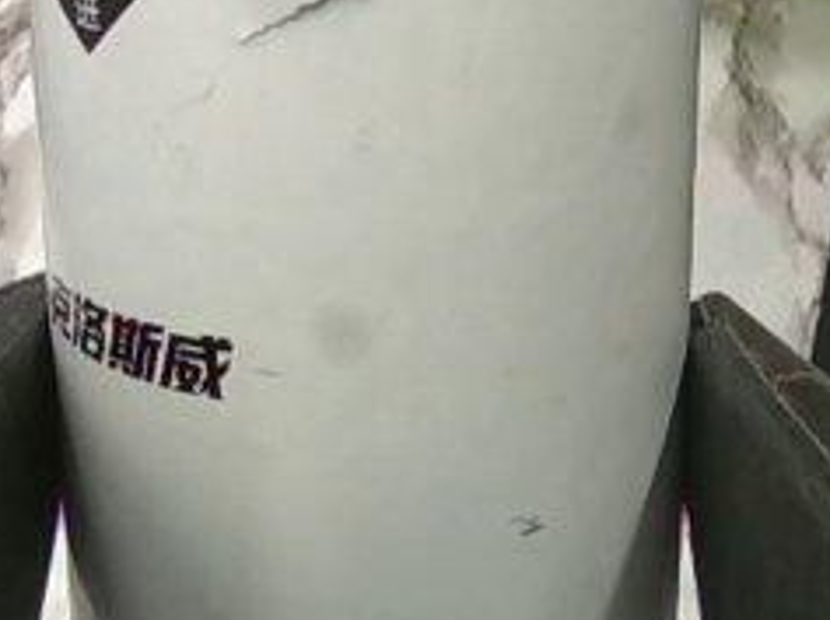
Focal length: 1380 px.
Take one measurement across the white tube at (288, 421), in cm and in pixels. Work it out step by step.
True span ~ 5.4 cm
Edges: (68, 420), (667, 423)
Span in the image = sqrt((667 - 68)**2 + (423 - 420)**2) = 599 px
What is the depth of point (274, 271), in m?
0.106
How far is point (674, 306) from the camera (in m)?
0.126
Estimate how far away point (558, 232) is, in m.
0.109
